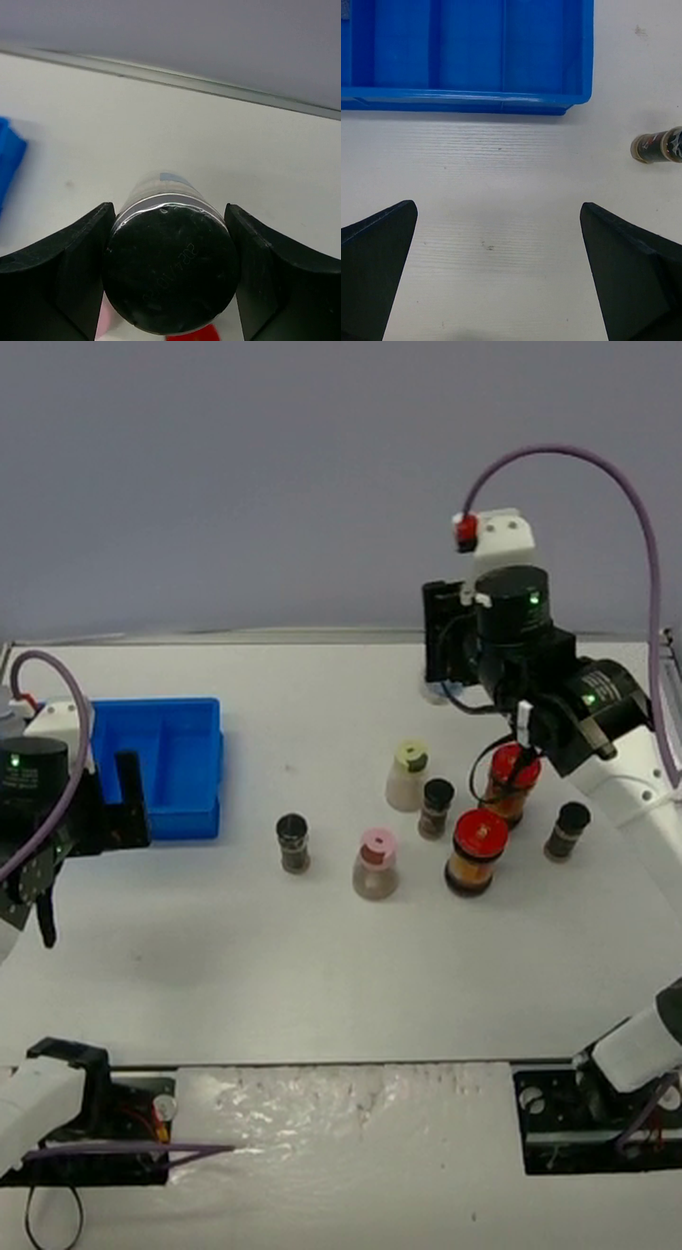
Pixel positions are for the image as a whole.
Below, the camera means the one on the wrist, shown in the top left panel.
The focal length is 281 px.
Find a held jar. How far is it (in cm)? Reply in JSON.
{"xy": [170, 274], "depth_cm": 10.5}
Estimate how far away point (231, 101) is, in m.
0.605
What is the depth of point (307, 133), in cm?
58.6
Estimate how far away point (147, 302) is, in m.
0.105
